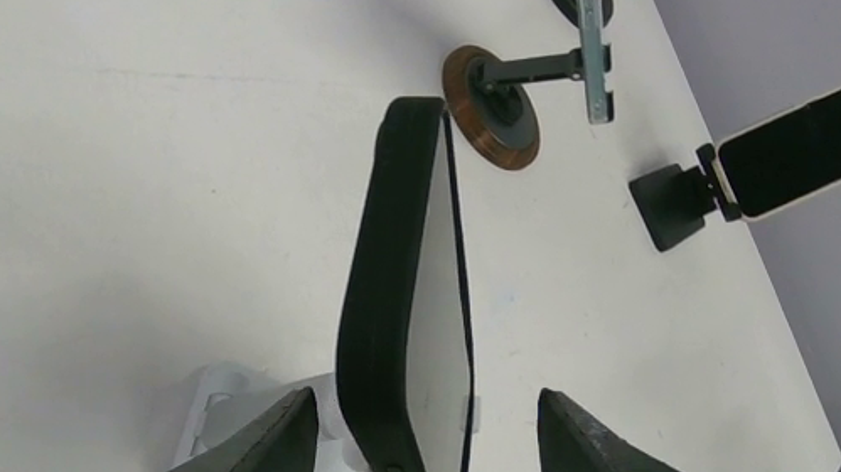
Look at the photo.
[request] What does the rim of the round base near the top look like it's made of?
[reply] It looks like brown wood, or something with a wood finish.
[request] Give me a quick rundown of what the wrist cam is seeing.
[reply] The camera looks down at a white, slightly marked surface with dark gripper fingers at the bottom edge. A tall black-and-grey piece stands in the middle, with a whitish plastic-looking part at lower left. Toward the upper right are a round-based stand with a metal bracket and a dark flat panel on a small black mount, next to a grey-purple area beyond the edge.
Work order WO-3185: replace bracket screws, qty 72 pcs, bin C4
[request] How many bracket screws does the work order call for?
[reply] It calls for 72 pcs.
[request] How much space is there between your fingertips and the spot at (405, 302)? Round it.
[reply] 4 cm
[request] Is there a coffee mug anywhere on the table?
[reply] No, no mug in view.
